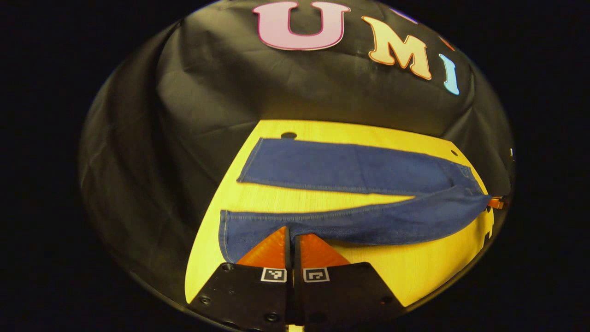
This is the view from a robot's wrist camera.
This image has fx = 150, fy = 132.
Operator: Which is the more faraway one, point (181, 156) or point (233, 227)?
Robot: Farther: point (181, 156)
Operator: I want to know how far point (233, 227) is from point (181, 156). Answer in cm. Round it.
Robot: Around 49 centimetres.
Operator: How far is point (267, 146) away from point (280, 178)? Answer in cm. Round it.
Robot: 15 centimetres
Operator: What depth would a depth sensor at the camera report for point (297, 122)? Answer in cm. Round it.
Robot: I'd estimate 57 centimetres.
